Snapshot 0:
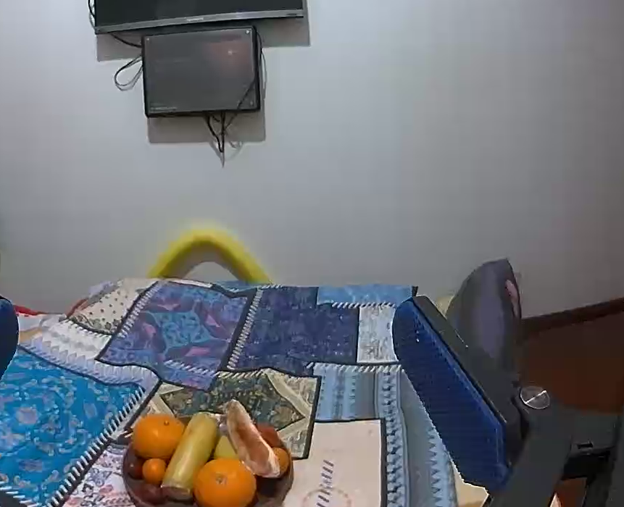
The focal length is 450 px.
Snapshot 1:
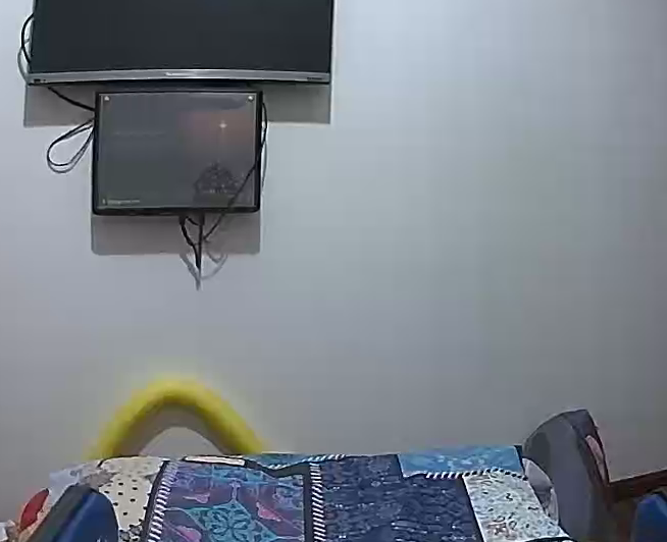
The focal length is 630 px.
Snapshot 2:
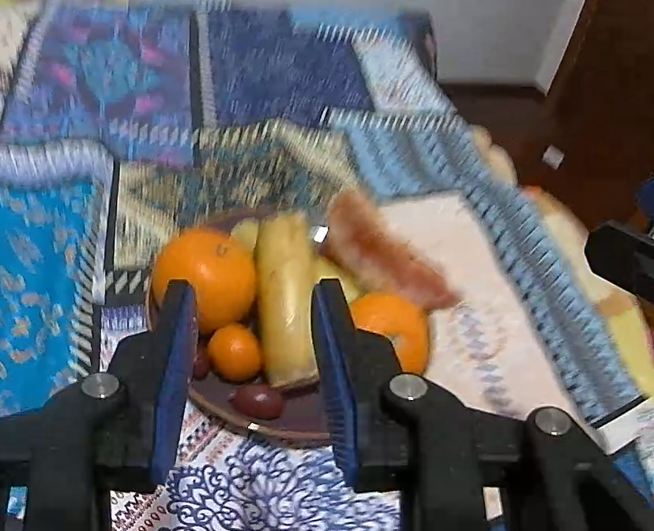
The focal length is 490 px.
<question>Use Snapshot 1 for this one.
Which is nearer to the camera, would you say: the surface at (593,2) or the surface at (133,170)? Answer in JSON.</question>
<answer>{"estimate": "surface at (133,170)"}</answer>
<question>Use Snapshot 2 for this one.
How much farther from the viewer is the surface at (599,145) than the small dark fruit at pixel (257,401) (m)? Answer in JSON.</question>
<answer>{"estimate_m": 1.61}</answer>
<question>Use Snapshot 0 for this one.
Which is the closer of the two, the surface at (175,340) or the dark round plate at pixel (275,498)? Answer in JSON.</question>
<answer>{"estimate": "dark round plate at pixel (275,498)"}</answer>
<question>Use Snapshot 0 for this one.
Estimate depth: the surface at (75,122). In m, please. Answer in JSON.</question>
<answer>{"estimate_m": 1.40}</answer>
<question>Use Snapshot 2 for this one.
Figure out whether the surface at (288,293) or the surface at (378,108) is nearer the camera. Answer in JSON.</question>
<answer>{"estimate": "surface at (288,293)"}</answer>
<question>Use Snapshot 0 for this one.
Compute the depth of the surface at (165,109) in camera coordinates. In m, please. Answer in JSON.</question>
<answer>{"estimate_m": 1.35}</answer>
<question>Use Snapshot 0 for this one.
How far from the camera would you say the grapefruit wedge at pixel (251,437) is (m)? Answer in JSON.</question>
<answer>{"estimate_m": 0.45}</answer>
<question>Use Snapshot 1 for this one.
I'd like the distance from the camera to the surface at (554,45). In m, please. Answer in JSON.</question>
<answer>{"estimate_m": 1.65}</answer>
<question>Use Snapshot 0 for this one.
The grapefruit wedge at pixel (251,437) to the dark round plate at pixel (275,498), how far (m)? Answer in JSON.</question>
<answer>{"estimate_m": 0.07}</answer>
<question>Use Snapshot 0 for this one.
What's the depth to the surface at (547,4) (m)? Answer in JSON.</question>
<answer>{"estimate_m": 1.42}</answer>
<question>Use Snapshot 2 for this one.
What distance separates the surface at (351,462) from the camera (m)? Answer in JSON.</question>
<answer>{"estimate_m": 0.07}</answer>
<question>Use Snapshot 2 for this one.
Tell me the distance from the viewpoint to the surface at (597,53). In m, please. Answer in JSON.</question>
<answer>{"estimate_m": 1.75}</answer>
